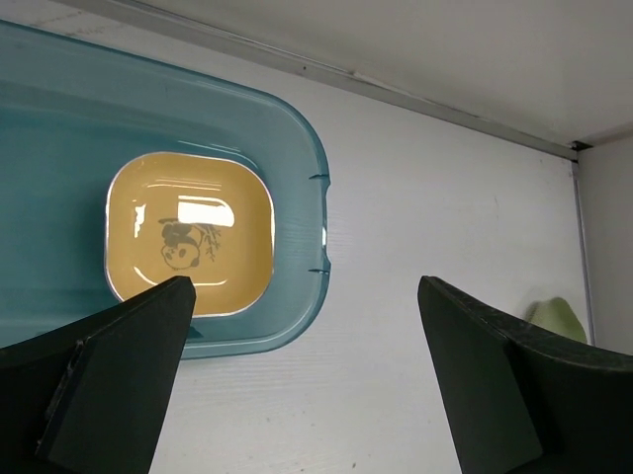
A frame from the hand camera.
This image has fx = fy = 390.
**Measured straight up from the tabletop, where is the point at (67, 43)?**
7.2 centimeters

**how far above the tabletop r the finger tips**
28.6 centimeters

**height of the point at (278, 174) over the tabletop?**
5.1 centimeters

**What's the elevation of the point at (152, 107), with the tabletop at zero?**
1.5 centimeters

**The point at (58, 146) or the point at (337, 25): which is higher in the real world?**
the point at (337, 25)

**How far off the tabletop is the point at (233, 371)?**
0.0 centimeters

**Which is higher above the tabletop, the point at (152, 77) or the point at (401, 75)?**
the point at (152, 77)

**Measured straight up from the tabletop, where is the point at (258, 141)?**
5.6 centimeters

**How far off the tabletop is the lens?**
42.0 centimeters

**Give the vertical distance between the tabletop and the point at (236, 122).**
5.3 centimeters

